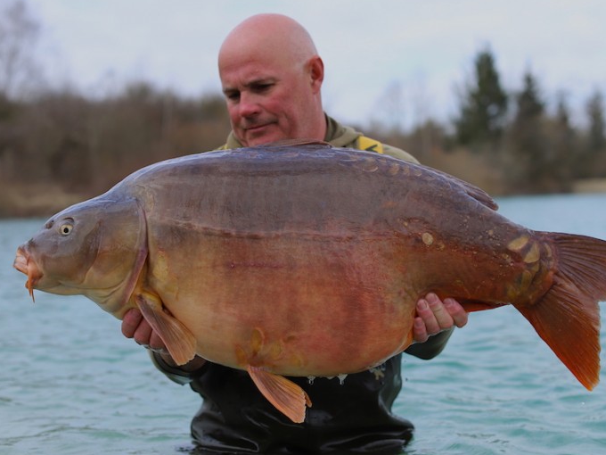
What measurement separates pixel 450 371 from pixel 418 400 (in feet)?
3.83

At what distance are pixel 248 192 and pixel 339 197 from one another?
348 millimetres

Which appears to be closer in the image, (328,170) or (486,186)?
(328,170)

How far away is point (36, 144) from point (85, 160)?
7.90ft

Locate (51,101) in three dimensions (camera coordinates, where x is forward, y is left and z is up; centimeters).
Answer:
(4420, 1340, 673)

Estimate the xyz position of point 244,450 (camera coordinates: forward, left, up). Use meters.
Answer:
(4.23, 0.30, -1.14)

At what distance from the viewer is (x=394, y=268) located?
10.1 feet

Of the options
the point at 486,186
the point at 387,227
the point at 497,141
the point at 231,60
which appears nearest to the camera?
the point at 387,227

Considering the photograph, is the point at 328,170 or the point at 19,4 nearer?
the point at 328,170

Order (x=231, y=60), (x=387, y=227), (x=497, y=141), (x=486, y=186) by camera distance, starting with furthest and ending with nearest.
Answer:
(x=497, y=141) > (x=486, y=186) > (x=231, y=60) > (x=387, y=227)

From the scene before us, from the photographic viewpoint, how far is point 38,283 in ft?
10.3

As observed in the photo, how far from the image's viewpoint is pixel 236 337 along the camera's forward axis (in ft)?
9.94

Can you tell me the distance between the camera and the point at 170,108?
4567 centimetres

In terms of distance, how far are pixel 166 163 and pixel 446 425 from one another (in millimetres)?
3012

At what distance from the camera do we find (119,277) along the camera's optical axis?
309 cm

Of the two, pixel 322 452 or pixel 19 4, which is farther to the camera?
pixel 19 4

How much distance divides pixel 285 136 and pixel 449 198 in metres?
1.09

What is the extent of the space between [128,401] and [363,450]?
282 centimetres

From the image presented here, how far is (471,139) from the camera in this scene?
59.6 m

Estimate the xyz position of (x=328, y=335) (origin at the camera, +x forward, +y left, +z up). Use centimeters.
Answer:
(304, -9, -40)

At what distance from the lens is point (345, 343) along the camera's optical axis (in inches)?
120

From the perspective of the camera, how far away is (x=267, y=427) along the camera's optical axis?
13.5 feet

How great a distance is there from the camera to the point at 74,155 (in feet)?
137
